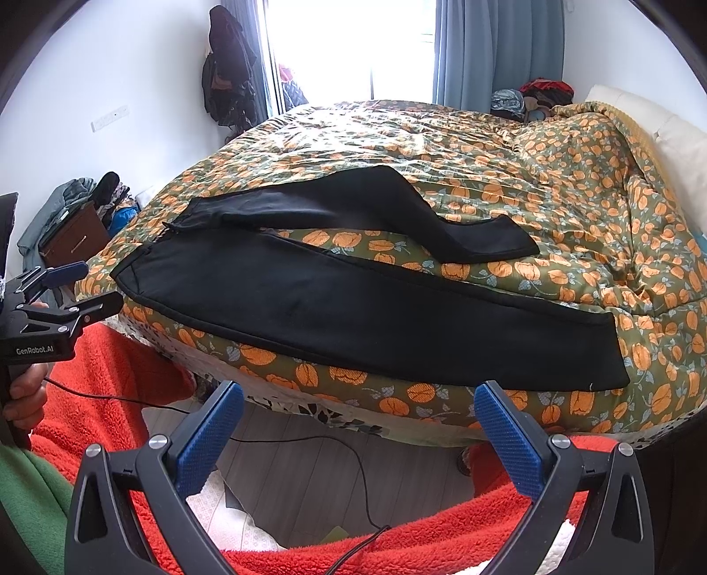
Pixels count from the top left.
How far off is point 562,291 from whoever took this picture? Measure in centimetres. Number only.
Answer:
34.8
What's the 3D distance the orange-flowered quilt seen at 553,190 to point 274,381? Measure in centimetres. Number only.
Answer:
86.9
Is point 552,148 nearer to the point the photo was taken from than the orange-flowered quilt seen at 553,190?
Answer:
No.
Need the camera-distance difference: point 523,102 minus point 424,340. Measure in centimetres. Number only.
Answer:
116.7
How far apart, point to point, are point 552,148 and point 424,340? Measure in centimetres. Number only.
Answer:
104.9
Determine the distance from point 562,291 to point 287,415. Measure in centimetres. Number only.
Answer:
74.4
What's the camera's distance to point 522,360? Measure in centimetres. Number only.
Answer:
28.2
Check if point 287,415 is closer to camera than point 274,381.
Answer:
No.
